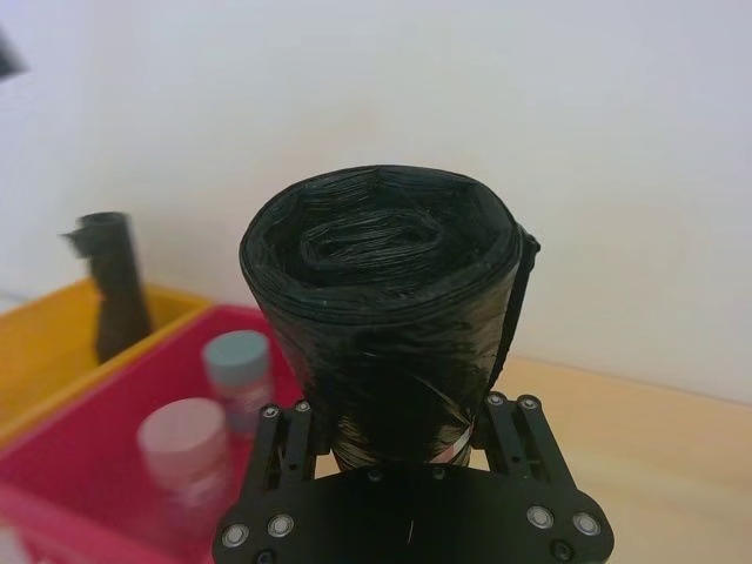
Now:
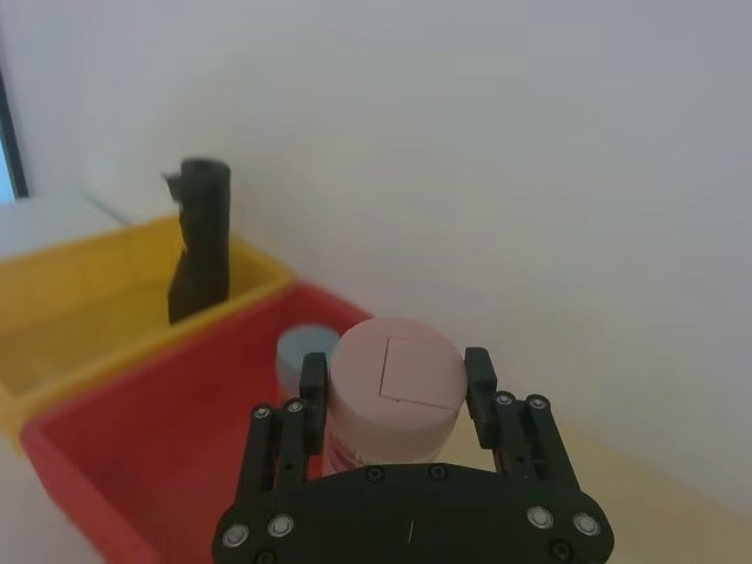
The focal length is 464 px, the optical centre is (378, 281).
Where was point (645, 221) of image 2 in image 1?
[472, 167]
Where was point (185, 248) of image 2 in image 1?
[100, 298]
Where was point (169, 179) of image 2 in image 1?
[71, 234]
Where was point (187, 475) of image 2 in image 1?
[145, 492]
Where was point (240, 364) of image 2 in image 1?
[176, 389]
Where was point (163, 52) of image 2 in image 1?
[40, 128]
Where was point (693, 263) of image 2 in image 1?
[514, 190]
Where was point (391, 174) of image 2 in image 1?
[273, 185]
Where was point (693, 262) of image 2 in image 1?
[514, 189]
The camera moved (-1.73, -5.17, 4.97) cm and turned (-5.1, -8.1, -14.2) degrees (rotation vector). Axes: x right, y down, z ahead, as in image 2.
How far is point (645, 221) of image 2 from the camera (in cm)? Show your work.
In image 1: (472, 167)
Lens distortion: small
With the camera's turn undone = (472, 167) rotated by (5.1, 8.1, 14.2) degrees = (578, 153)
Parallax in y = 153 − 221 = -68 px
Pixels from centre = 153 − 281 = -128 px
Depth = (focal length × move down − pixels from centre × move ahead) / parallax = (464 × (-5.17) − (-128) × 4.97) / (-68) = (-2398.88 − (-636.16)) / (-68) = -1762.72 / (-68) = 25.9 cm
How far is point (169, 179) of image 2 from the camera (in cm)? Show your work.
In image 1: (71, 234)
Lens distortion: small
With the camera's turn undone = (71, 234) rotated by (5.1, 8.1, 14.2) degrees = (176, 135)
Parallax in y = 135 − 179 = -44 px
Pixels from centre = 135 − 281 = -146 px
Depth = (focal length × move down − pixels from centre × move ahead) / parallax = (464 × (-5.17) − (-146) × 4.97) / (-44) = (-2398.88 − (-725.62)) / (-44) = -1673.26 / (-44) = 38.0 cm
